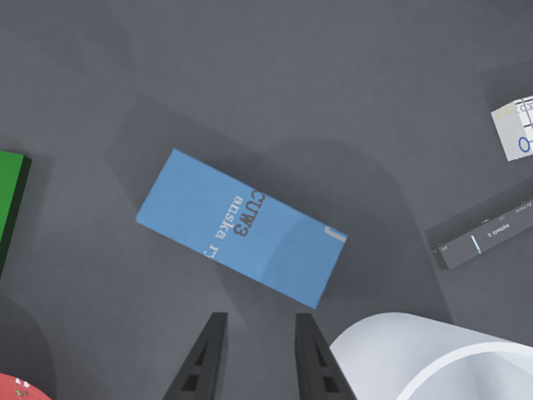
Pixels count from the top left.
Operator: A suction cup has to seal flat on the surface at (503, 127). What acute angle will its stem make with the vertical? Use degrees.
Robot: 90 degrees
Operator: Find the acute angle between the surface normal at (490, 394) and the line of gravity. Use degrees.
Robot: 89 degrees
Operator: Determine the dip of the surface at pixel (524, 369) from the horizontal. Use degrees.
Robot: 89 degrees
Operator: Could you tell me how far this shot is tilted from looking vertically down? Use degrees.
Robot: 11 degrees
